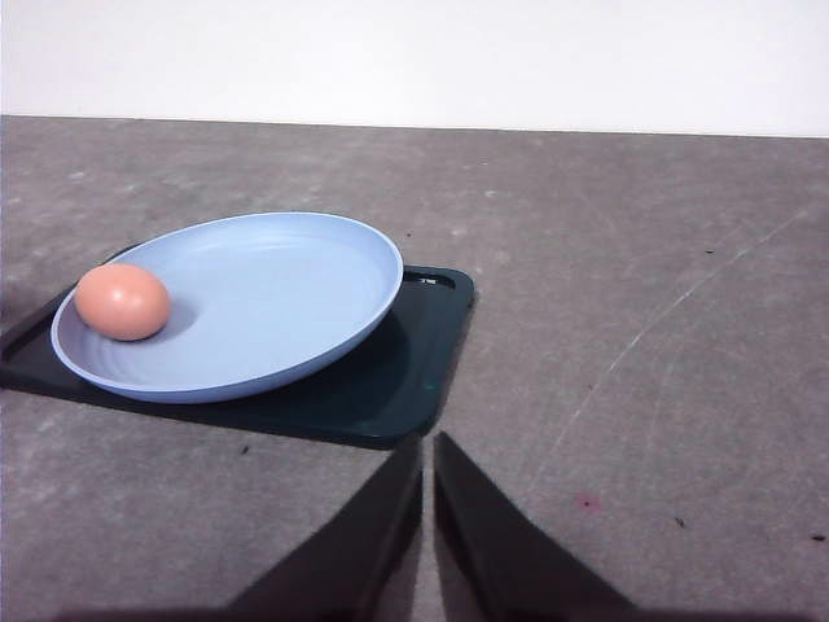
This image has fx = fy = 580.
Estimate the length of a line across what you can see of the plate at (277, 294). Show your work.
Actual size ≈ 18.8 cm
Opposite edges: (56, 351), (402, 265)
Apparent size = √((402 - 56)² + (351 - 265)²) = 357 px
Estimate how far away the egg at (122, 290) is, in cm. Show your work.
Actual size ≈ 4.5 cm
Opposite edges: (122, 263), (122, 340)
Apparent size = 340 - 263 = 77 px
Distance = focal length × actual size / apparent size = 580 × 4.5 / 77 = 33.9 cm
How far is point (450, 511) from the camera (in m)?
0.089
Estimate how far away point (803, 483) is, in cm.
25.7
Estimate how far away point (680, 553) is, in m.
0.231
